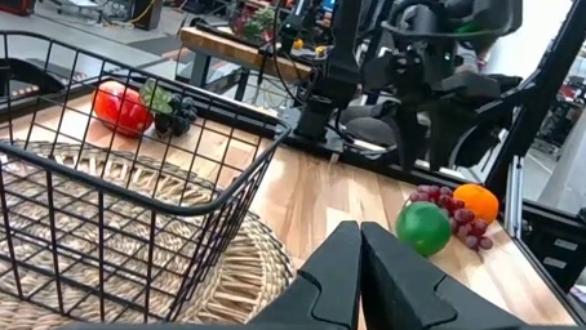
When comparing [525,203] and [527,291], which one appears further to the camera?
[525,203]

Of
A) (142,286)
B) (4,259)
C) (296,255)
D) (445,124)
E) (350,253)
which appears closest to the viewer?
(350,253)

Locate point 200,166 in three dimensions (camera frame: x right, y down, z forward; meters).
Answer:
(-0.121, 0.003, 0.568)

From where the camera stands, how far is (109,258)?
355mm

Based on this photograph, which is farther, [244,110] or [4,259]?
[244,110]

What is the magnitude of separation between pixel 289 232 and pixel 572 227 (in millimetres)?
633

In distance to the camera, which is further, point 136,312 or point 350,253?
point 136,312

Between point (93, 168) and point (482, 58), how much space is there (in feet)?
1.61

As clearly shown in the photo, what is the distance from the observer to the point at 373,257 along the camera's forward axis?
3.28 inches

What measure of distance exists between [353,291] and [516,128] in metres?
0.75

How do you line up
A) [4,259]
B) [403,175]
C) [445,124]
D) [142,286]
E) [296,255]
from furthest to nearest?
[403,175]
[445,124]
[296,255]
[142,286]
[4,259]

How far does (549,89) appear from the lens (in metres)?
0.67

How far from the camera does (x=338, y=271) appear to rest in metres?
0.07

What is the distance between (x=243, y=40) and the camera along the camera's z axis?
1.84 meters

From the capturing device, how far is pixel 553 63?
65.4 cm

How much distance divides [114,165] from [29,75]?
0.22 m

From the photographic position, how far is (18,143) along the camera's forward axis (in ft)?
1.59

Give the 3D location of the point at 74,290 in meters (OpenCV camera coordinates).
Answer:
(-0.158, 0.092, 0.314)

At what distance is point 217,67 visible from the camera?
2167mm

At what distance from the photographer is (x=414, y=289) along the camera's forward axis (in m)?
0.07

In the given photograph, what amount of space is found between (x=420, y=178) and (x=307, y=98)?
251 mm

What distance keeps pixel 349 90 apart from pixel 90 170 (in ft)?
1.37

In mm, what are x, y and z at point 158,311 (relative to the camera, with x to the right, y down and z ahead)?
(-99, 108, 315)
